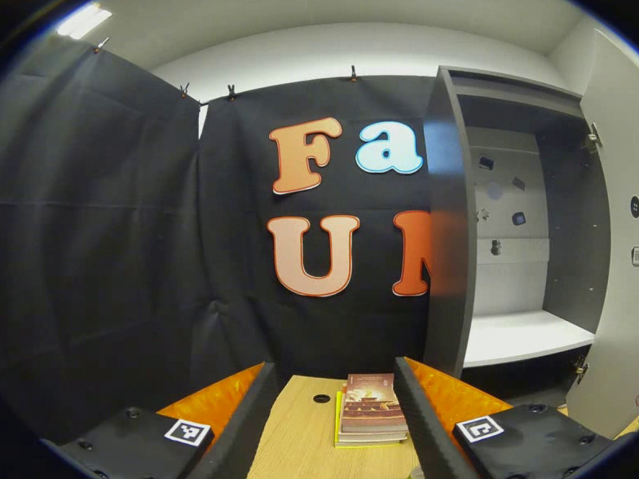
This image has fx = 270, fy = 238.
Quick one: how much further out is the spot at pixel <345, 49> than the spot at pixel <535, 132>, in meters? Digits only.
0.515
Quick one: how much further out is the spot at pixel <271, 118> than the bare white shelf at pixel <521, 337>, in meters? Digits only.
0.624
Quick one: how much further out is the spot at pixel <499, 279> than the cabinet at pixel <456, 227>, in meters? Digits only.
0.145
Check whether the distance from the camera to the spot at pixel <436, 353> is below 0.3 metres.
No.
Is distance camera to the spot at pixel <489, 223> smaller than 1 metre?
Yes.
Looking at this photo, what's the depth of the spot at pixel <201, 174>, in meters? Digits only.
1.025
